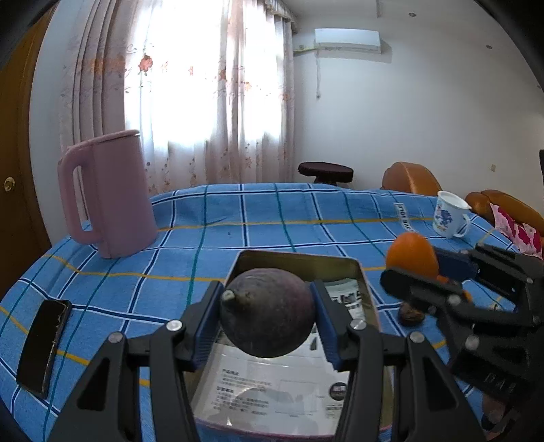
Along the camera's viewing axis, the blue checked tablecloth near (272, 218) is 42cm out.
The brown fruit near (411, 314) has a depth from the camera of 18cm.
From the look of it, the point at (392, 288) is 10cm from the camera.
The segment joining the point at (149, 113) and the open metal tin near (299, 260) has a length of 101cm.
Between the dark purple round fruit near (269, 311) and the open metal tin near (299, 260), the one that comes first in depth is the dark purple round fruit.
The Euclidean distance from the blue checked tablecloth near (272, 218) to the brown fruit near (411, 314) measures 31cm.
The pink jug near (108, 193) appears at a camera distance of 26cm.
The point at (420, 147) sits 180cm from the camera.
